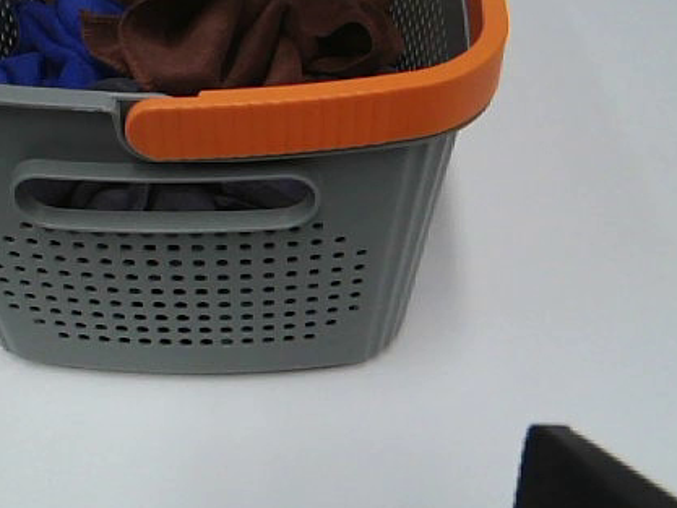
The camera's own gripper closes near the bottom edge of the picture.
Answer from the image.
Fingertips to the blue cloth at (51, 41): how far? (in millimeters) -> 417 millimeters
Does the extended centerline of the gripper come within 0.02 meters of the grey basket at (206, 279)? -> no
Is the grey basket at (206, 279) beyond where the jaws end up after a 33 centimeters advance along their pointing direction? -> no
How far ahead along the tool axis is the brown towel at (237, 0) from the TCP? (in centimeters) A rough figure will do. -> 34 centimeters
